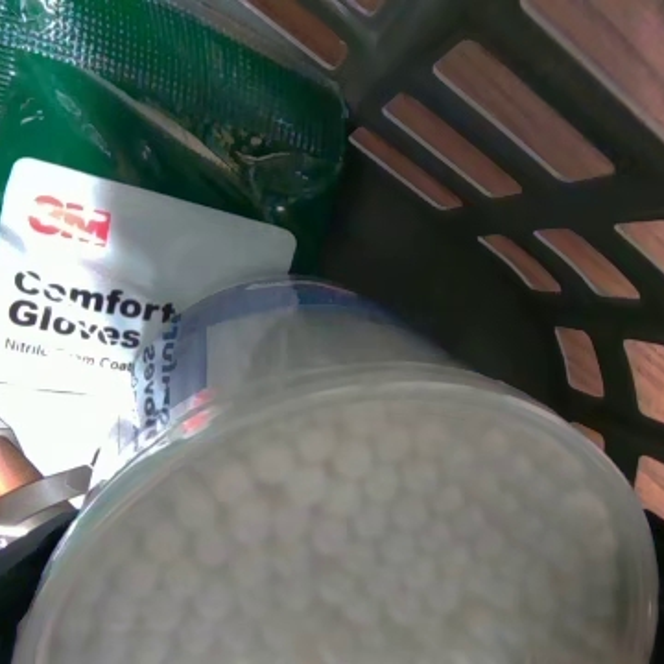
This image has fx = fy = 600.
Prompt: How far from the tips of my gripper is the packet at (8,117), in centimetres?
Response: Something like 10.4 cm.

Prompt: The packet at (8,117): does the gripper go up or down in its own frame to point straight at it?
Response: Shift up.

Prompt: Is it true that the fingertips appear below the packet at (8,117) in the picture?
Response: Yes.

